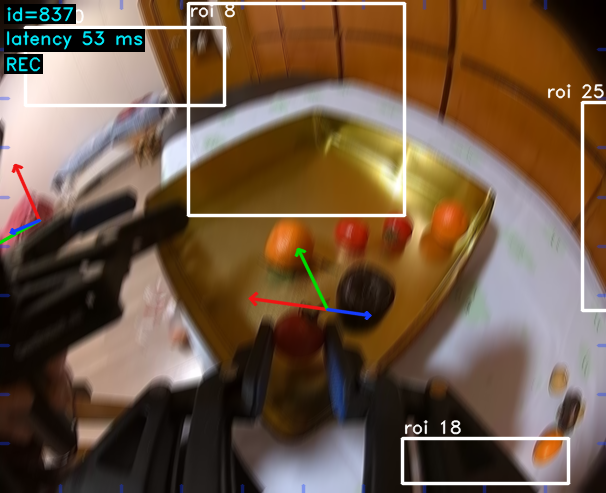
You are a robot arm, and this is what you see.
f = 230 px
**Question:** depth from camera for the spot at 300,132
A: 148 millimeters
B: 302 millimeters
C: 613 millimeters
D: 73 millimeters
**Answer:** B

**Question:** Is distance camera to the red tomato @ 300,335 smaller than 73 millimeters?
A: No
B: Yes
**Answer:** A

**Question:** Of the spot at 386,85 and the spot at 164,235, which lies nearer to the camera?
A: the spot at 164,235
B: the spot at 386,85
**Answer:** A

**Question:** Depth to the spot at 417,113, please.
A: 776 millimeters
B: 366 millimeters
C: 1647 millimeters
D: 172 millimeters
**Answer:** B

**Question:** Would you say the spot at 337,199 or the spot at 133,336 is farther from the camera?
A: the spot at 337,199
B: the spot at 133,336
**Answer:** B

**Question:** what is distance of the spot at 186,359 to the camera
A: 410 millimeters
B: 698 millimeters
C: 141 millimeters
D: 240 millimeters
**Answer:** B

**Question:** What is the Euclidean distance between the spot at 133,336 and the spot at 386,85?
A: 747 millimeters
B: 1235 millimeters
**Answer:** B

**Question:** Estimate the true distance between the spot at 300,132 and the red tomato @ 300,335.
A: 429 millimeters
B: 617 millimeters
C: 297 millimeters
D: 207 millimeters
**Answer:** C

